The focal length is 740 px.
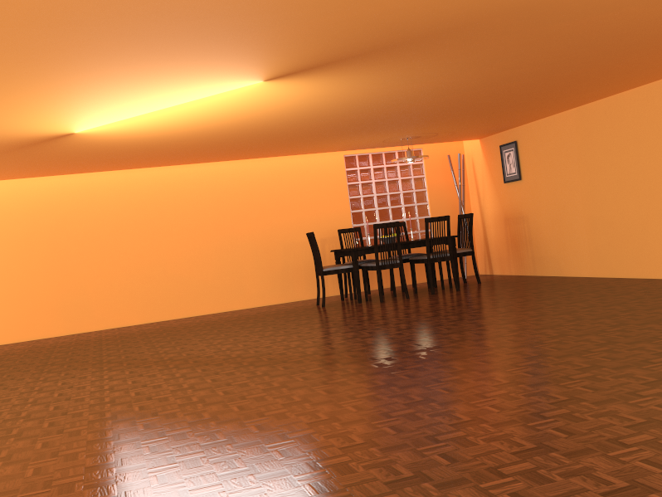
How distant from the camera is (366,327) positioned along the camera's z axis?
5.68 metres

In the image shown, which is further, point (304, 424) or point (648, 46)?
point (648, 46)

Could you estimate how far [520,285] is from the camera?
7.47m

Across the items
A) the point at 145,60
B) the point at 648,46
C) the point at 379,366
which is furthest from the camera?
the point at 648,46

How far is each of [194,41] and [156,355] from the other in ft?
9.29

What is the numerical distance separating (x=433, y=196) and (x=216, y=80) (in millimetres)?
5574

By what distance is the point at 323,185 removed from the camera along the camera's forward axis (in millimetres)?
9044

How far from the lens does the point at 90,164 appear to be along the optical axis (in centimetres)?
721

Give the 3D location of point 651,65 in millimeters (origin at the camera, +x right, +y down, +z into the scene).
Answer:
(2408, -1378, 5509)

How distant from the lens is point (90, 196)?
822cm

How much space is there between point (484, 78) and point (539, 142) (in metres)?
3.03

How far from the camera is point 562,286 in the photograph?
6.91 meters

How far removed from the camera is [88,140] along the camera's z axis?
5.81 metres

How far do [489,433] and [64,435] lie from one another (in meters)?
1.88

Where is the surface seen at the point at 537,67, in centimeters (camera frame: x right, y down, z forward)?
(143, -125, 507)

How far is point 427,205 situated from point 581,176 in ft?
7.98

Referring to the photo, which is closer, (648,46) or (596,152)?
(648,46)

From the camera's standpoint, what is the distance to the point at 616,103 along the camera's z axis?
6.79 m

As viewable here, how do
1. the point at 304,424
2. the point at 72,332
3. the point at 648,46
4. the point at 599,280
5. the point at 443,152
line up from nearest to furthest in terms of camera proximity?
the point at 304,424
the point at 648,46
the point at 599,280
the point at 72,332
the point at 443,152

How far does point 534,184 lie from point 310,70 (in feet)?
15.0

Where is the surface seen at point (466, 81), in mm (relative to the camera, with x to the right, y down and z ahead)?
(975, -1199, 5270)

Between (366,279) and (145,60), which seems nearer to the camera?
(145,60)

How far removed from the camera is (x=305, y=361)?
4.44 m
